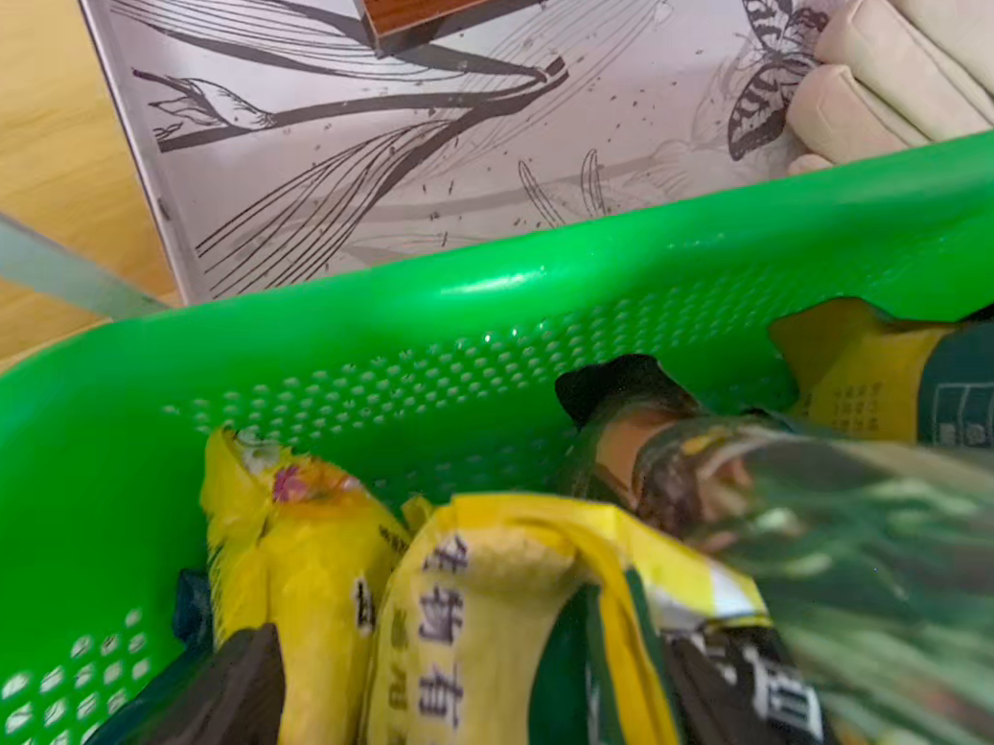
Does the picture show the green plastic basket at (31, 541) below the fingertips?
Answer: No.
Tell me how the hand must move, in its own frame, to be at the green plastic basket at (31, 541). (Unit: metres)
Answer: Left: 0.102m; down: 0.027m; forward: 0.050m.
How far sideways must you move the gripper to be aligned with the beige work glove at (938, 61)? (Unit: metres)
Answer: Right: 0.198m.
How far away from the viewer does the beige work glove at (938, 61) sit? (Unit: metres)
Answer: About 0.268m.
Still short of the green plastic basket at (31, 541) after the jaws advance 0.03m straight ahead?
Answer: Yes.
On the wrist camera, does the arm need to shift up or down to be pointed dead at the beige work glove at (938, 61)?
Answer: Up.
